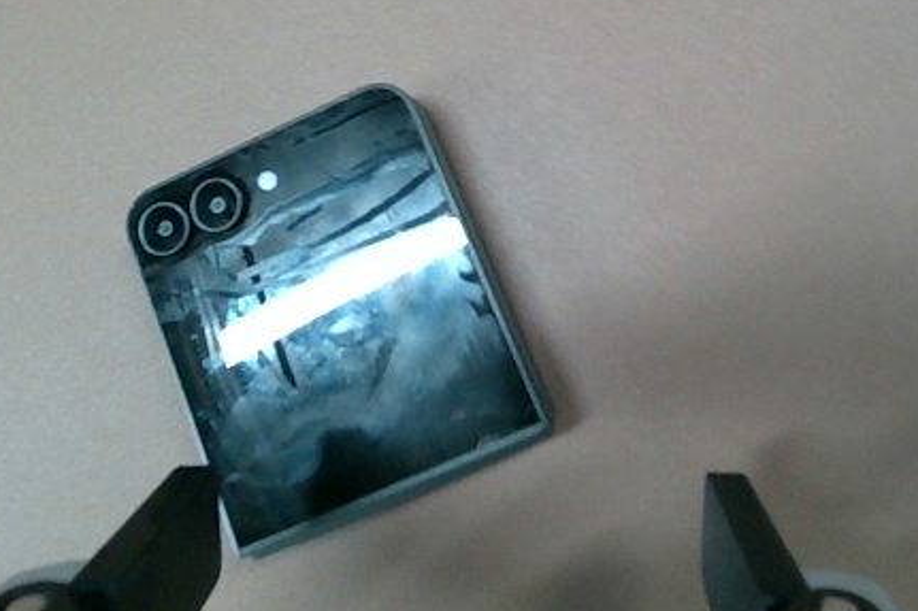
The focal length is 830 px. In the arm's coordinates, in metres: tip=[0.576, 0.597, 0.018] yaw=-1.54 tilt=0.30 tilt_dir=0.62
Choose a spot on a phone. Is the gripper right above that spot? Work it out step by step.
Phone: at (354, 365)
Where the gripper would land: (489, 471)
Offset right in the picture ≈ -0.025 m
Offset up in the picture ≈ 0.025 m
Picture right, in the arm's axes = (cos(yaw), sin(yaw)) = (cos(-1.54), sin(-1.54)) = (0.031, -1.000)
Picture up, in the arm's axes = (-sin(yaw), cos(yaw)) = (1.000, 0.031)
Move = offset right * picture right + offset up * picture up = -0.025 * (0.031, -1.000) + 0.025 * (1.000, 0.031) = (0.024, 0.026) m
New position = tip + move = (0.576, 0.597) + (0.024, 0.026) = (0.600, 0.623) m
Distance to move = sqrt(0.024^2 + 0.026^2) = 0.035 m
Lined up (within 0.02 m)? 0.035 >= 0.02, so no
